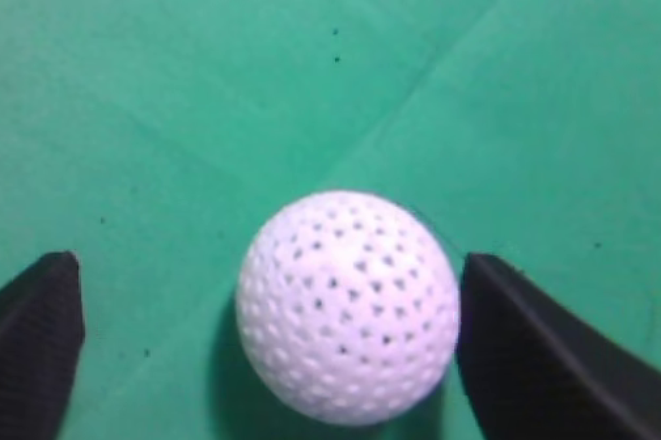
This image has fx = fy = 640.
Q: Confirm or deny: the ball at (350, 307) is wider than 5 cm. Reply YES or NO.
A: NO.
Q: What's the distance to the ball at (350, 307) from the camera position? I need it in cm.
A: About 10.1 cm.
